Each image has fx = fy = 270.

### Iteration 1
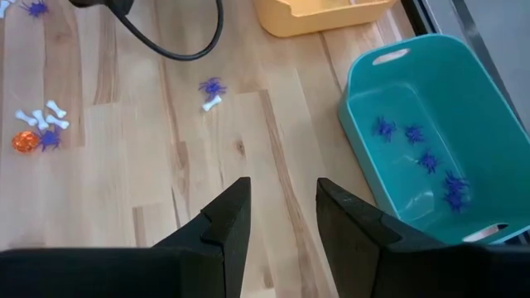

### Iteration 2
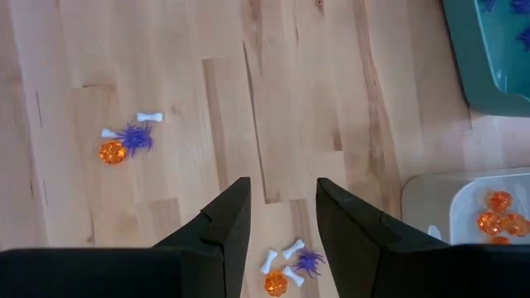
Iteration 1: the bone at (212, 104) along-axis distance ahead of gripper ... 225 millimeters
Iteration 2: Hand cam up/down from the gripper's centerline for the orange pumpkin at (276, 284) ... Down
